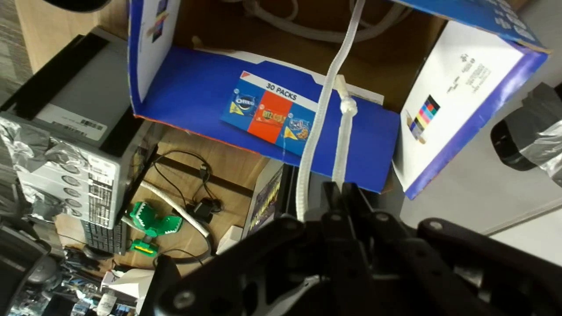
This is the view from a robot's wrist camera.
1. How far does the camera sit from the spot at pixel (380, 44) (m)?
0.419 m
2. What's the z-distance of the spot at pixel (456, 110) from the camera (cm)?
23.7 cm
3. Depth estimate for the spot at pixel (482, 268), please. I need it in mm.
106 mm
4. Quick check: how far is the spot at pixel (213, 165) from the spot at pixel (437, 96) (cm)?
55.2 cm
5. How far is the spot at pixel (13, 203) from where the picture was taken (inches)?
109.7 in
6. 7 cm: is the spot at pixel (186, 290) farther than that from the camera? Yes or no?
Yes
